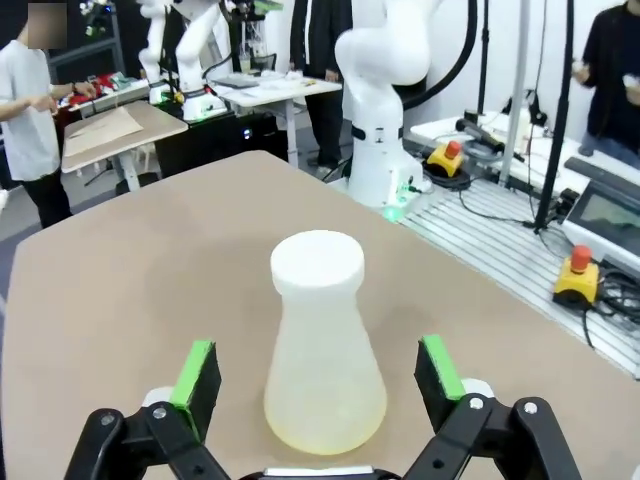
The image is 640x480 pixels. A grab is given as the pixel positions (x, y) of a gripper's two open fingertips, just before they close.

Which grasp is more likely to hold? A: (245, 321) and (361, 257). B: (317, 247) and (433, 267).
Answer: A

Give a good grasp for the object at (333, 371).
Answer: [[257, 316], [382, 308]]

